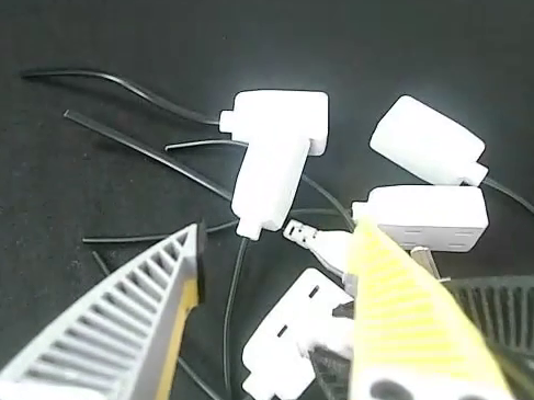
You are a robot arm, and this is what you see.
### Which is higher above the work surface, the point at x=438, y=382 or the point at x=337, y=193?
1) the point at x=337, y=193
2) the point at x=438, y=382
2)

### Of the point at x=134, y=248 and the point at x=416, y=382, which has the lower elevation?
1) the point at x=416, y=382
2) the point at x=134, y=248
2)

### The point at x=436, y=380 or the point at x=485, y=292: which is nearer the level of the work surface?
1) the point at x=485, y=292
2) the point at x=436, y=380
1)

